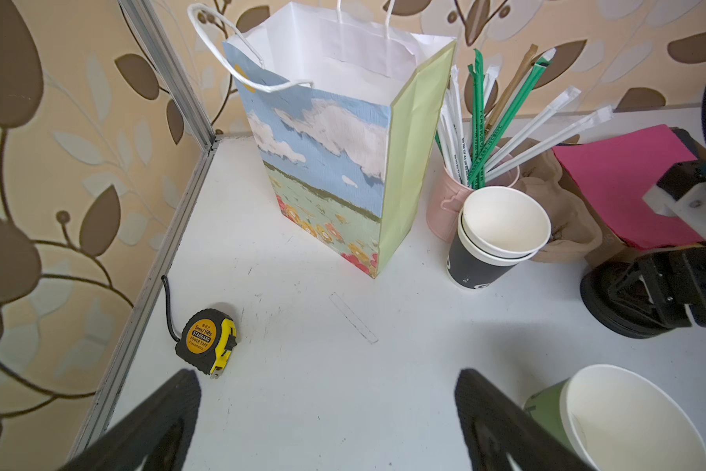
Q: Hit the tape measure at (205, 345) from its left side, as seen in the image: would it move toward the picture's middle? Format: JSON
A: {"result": "yes"}
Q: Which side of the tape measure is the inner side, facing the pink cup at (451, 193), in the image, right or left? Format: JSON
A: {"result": "right"}
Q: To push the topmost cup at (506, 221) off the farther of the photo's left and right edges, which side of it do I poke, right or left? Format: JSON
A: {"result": "right"}
